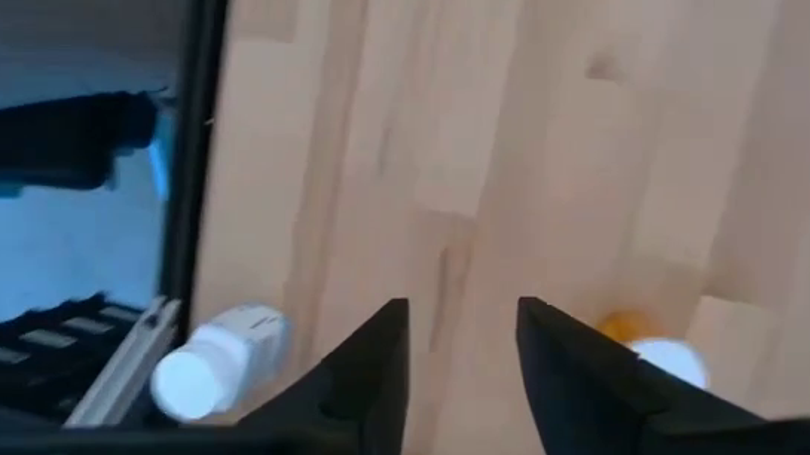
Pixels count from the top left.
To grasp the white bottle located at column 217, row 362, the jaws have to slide left.
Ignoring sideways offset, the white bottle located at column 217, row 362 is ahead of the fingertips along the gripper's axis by 12.9 cm.
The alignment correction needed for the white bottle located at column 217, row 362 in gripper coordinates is 12.9 cm left and 10.3 cm down.
